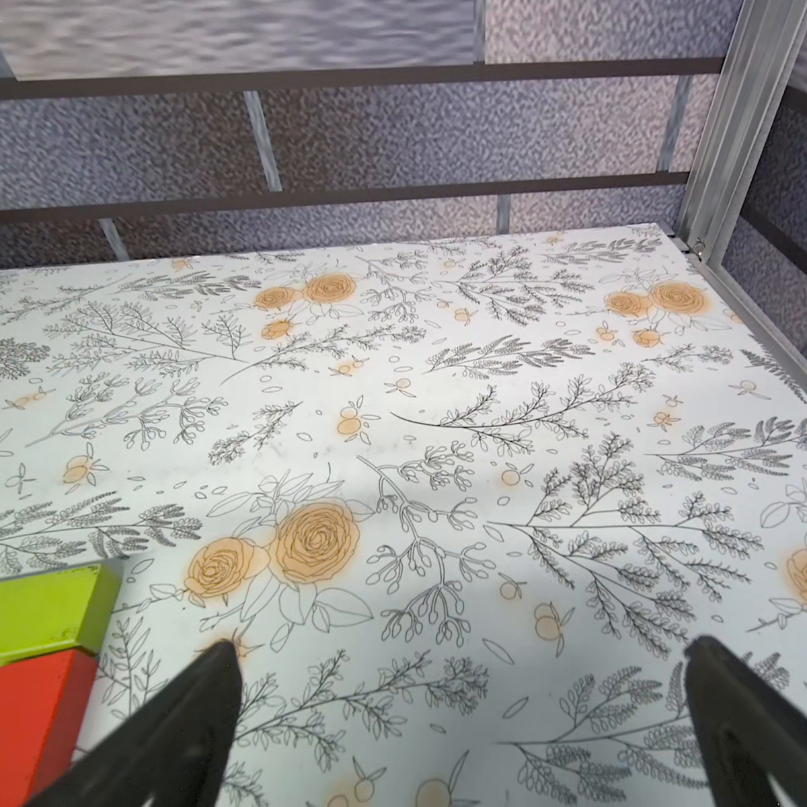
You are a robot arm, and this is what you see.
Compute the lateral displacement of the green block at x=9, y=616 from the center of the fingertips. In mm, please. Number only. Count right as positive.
-170
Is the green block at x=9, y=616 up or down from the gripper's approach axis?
down
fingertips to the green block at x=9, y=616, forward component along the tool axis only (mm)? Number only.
55
